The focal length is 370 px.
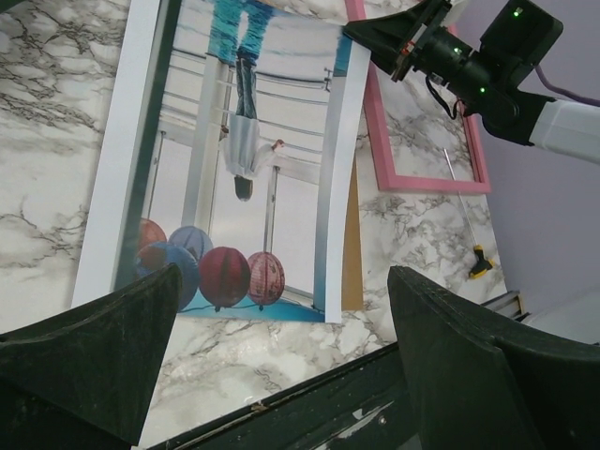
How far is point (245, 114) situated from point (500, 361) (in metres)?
0.41

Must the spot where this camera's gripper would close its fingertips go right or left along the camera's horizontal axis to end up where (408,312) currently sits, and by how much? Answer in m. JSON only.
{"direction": "right", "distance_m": 0.042}

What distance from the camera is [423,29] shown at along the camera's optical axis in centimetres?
45.9

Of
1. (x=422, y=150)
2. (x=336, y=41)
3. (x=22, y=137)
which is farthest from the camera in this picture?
(x=422, y=150)

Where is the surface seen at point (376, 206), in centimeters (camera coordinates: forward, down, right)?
(55.9, -3.5, 11.2)

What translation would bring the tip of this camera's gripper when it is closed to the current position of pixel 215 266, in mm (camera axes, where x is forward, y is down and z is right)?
(231, 20, -84)

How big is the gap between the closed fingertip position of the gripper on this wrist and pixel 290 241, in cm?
29.5

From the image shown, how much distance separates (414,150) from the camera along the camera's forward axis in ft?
2.14

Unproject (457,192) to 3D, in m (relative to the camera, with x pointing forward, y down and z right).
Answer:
(0.720, -0.073, 0.306)

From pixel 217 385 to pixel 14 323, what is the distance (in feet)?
0.59

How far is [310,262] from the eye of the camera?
0.46m

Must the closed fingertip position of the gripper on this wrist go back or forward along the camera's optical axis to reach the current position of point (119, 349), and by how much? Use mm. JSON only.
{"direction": "back", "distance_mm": 52}

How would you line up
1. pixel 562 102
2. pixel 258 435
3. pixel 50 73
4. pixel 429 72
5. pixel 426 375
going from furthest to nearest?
1. pixel 429 72
2. pixel 562 102
3. pixel 258 435
4. pixel 50 73
5. pixel 426 375

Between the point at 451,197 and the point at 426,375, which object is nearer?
the point at 426,375

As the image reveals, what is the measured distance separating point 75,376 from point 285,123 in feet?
1.40

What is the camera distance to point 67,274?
0.30 metres

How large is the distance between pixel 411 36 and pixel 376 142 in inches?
6.15

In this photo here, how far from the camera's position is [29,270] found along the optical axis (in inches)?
11.28

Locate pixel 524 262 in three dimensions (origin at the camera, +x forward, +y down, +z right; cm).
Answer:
(76.6, 7.0, 46.7)

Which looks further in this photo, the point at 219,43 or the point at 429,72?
the point at 429,72

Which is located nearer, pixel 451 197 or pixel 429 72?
pixel 429 72

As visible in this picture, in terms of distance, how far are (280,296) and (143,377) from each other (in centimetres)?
31.4

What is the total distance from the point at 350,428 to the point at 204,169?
1.173 feet

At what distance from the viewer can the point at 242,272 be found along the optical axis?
1.307ft

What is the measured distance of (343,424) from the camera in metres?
0.45

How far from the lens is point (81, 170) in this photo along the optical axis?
321 mm

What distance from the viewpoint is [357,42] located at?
1.652 ft
